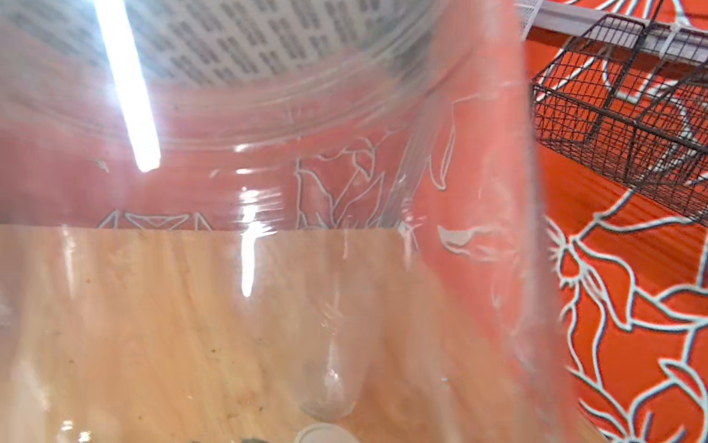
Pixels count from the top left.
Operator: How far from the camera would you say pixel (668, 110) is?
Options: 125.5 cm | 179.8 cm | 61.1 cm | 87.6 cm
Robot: 61.1 cm
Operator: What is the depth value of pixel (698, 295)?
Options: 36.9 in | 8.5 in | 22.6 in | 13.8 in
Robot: 22.6 in
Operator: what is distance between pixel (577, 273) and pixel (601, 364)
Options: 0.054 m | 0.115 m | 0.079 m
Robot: 0.115 m
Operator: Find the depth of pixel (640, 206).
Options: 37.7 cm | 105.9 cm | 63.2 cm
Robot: 63.2 cm
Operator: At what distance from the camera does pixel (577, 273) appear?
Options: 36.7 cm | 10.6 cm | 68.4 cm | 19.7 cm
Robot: 68.4 cm
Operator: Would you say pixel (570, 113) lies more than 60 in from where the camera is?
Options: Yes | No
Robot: No
